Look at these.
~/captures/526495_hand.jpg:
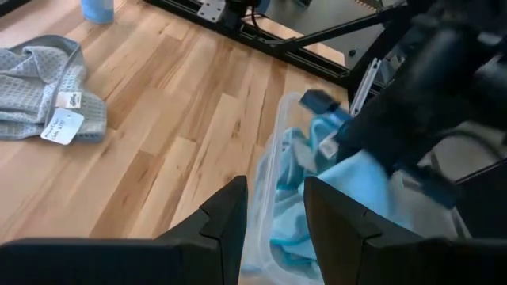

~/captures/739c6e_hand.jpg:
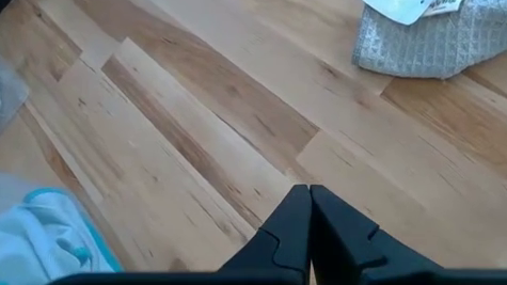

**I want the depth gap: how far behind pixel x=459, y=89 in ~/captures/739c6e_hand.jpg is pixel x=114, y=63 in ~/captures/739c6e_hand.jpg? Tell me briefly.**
Roughly 142 millimeters farther from the camera.

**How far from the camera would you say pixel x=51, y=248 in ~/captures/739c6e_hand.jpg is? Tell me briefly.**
256 millimeters from the camera.

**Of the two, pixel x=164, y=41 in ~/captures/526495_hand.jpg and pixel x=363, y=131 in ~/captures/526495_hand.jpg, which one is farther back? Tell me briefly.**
Farther: pixel x=164, y=41 in ~/captures/526495_hand.jpg

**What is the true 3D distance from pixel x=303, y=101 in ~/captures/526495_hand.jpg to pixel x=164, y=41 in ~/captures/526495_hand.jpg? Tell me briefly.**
That's roughly 414 millimeters.

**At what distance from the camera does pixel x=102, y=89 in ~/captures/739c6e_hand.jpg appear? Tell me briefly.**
Roughly 362 millimeters from the viewpoint.

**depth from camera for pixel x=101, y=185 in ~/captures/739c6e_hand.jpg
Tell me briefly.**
That's 326 millimeters.

